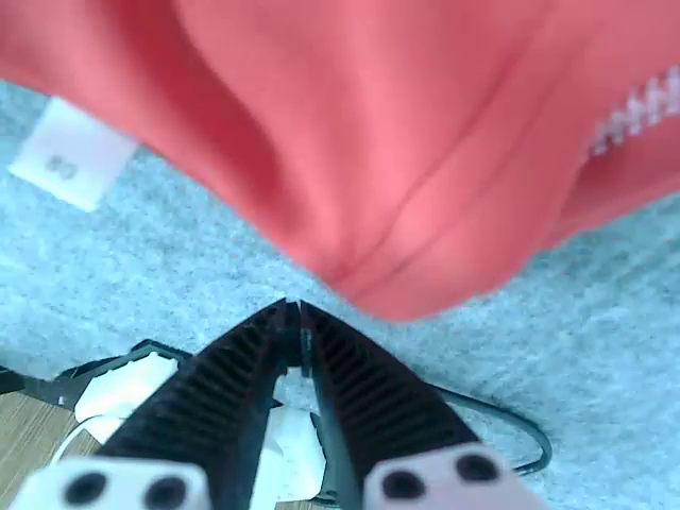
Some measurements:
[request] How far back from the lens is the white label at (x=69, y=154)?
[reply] 12.4 centimetres
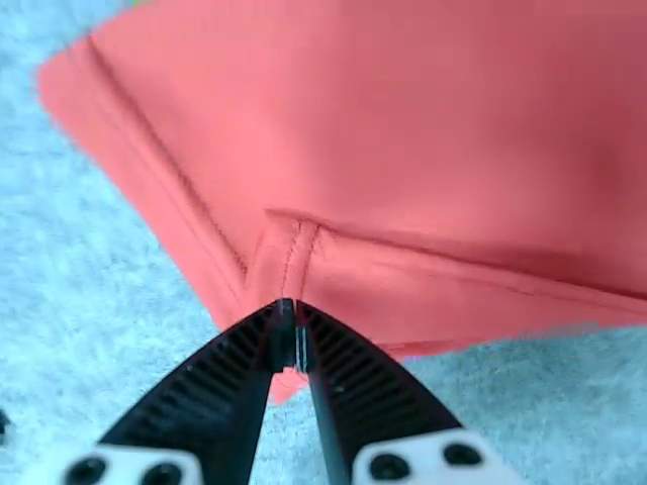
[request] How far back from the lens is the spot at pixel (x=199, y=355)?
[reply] 10.5 centimetres
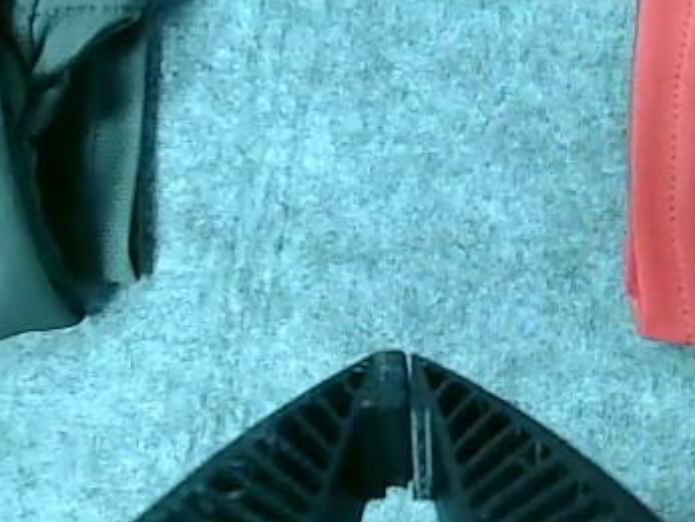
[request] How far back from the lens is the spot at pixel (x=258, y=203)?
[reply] 22.6 centimetres
